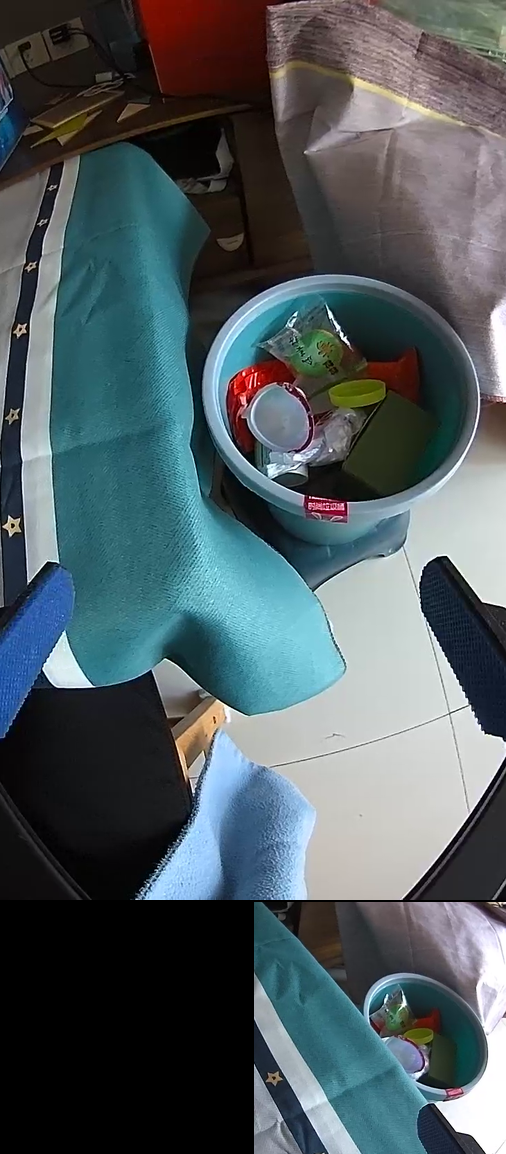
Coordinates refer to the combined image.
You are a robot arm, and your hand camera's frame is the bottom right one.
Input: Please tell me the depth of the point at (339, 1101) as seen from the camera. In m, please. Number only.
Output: 0.245
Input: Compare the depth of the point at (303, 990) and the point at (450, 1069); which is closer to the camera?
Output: point at (303, 990)
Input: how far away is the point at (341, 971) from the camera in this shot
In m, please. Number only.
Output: 0.932
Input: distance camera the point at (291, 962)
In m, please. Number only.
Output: 0.328
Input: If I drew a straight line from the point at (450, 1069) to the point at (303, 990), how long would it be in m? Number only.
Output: 0.303
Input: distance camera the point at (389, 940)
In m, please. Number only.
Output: 0.538
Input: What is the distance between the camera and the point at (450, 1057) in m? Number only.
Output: 0.487
